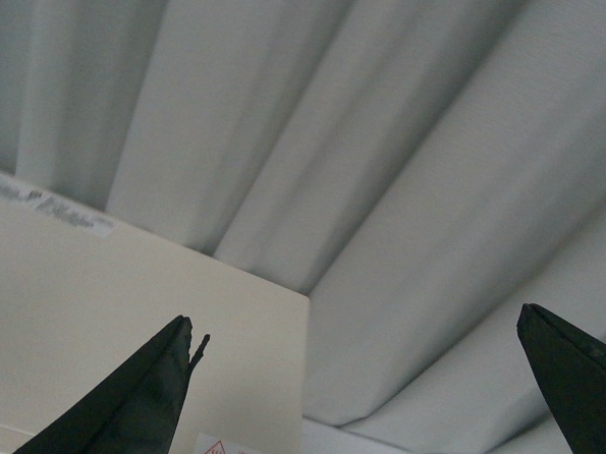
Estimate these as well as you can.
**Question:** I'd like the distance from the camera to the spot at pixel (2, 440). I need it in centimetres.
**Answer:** 19.2 centimetres

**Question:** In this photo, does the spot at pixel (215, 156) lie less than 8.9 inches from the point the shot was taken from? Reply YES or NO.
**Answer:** NO

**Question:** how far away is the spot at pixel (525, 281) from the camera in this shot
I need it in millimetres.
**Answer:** 357 millimetres

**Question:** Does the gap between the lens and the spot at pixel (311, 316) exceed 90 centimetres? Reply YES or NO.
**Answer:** NO

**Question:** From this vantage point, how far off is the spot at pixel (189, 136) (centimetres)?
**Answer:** 30.3 centimetres

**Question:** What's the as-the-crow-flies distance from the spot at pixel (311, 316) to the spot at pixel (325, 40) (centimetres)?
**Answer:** 24.7 centimetres

